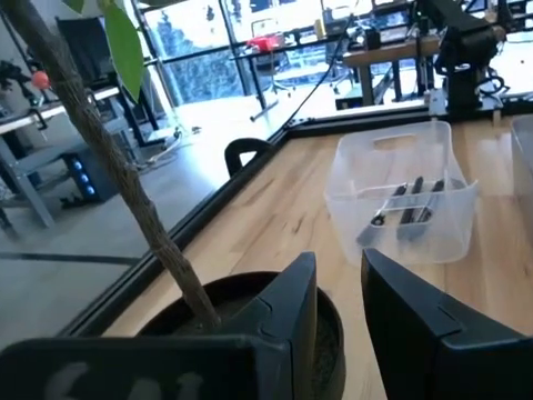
Operator: I need to center on the black pen at (364,238). Shift left or right?
[A] left
[B] right
Robot: B
Operator: What is the depth gap between the gripper fingertips and the black pen at (364,238), along the approach direction only?
[A] 48.0 cm
[B] 22.4 cm
Robot: B
